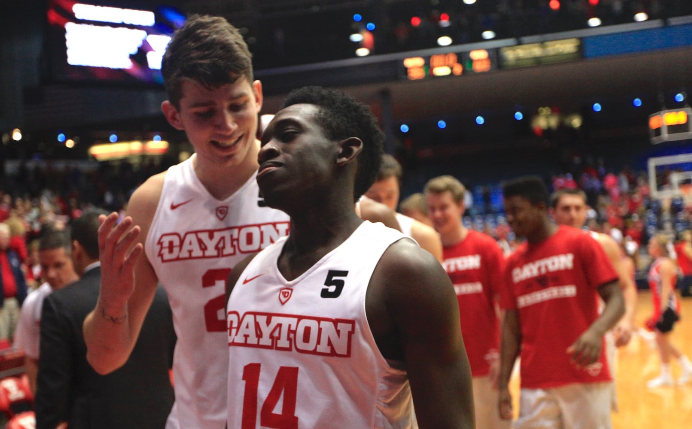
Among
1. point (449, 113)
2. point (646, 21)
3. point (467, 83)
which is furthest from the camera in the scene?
point (449, 113)

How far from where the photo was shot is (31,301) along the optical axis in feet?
15.0

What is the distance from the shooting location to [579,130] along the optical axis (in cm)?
2358

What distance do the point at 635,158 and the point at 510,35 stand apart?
32.2 feet

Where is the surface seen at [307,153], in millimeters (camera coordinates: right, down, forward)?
(-95, -149, 1620)

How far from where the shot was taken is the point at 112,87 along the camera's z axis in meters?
9.52

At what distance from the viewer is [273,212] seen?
2102 millimetres

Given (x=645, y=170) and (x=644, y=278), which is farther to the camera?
(x=645, y=170)

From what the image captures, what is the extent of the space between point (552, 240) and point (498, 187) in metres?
19.6

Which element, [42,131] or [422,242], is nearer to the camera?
[422,242]

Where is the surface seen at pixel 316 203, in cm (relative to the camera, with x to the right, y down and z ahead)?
(-7, -3, 164)

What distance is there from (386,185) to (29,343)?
2551 millimetres

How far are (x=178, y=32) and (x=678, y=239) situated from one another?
41.3 ft

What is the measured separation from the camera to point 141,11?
951 cm

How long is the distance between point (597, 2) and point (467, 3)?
3.73m

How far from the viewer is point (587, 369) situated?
12.8 ft

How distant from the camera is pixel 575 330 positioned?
3992 mm

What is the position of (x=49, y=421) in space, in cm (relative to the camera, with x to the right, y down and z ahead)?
(-135, 94, 300)

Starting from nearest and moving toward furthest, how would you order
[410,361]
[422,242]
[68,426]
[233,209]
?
[410,361] < [233,209] < [68,426] < [422,242]

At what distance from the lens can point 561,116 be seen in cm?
2448

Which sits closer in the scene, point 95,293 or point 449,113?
point 95,293

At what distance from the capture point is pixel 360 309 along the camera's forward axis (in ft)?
4.72

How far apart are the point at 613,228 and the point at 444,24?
6983mm
